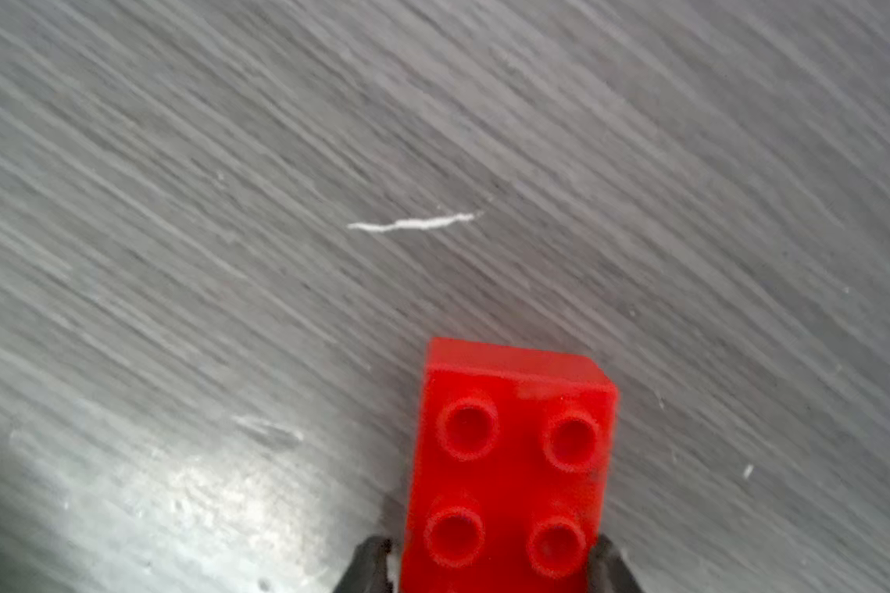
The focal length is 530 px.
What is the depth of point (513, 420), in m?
0.083
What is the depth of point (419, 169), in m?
0.102
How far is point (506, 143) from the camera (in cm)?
10.2
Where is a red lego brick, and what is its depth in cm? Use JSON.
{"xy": [520, 409], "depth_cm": 8.3}
